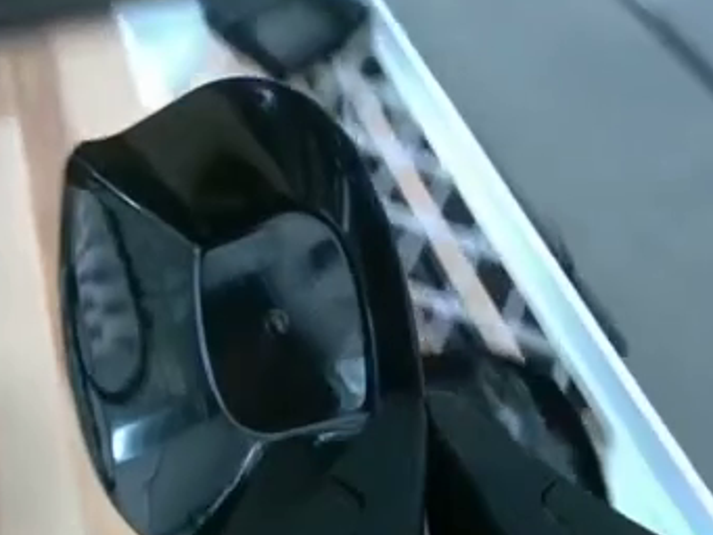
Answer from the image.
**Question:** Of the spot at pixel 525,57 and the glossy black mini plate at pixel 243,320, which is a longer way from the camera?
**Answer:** That would be the spot at pixel 525,57.

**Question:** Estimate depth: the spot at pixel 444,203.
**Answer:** It's about 0.306 meters away.

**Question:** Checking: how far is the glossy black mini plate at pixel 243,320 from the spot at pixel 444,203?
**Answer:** I'd say 0.183 meters.

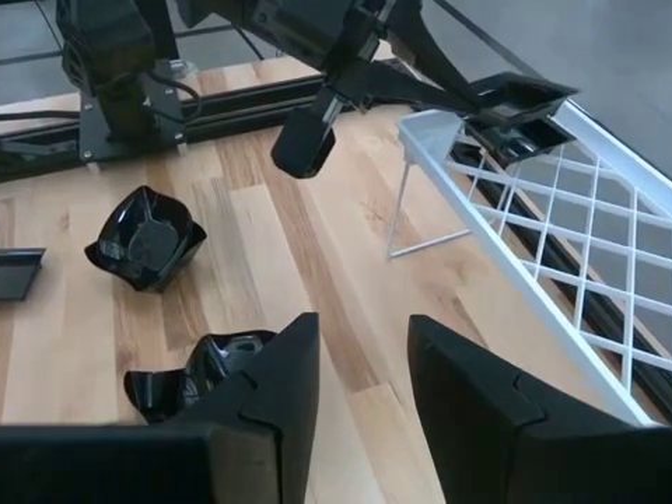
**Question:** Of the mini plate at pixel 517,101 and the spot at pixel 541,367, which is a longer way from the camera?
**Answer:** That would be the spot at pixel 541,367.

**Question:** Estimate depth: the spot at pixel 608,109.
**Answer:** It's about 2.322 meters away.

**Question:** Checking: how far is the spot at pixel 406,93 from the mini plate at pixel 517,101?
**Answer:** I'd say 0.085 meters.

